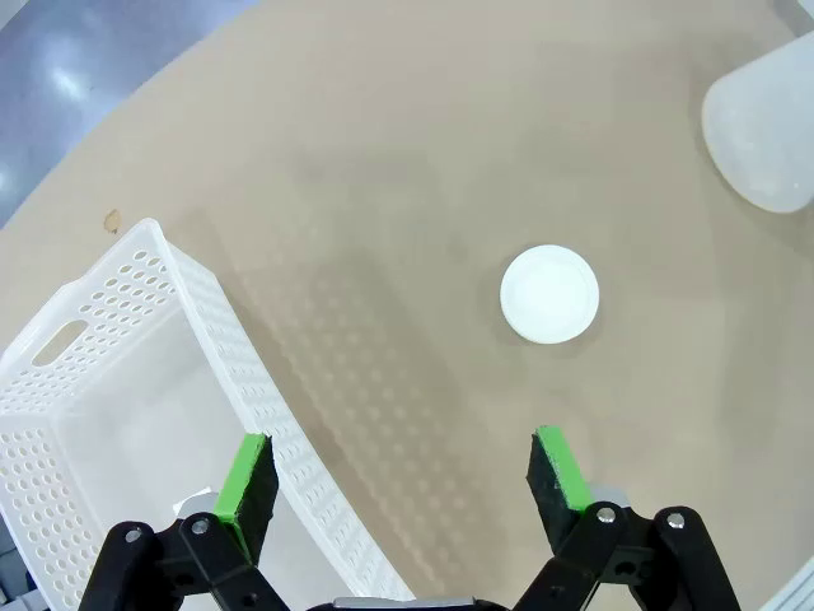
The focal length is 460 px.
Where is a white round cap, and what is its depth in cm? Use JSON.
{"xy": [550, 289], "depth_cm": 24.2}
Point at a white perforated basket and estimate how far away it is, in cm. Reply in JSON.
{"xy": [131, 423], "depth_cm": 26.3}
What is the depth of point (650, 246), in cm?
24.7
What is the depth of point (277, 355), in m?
0.260
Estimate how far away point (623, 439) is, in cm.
23.5
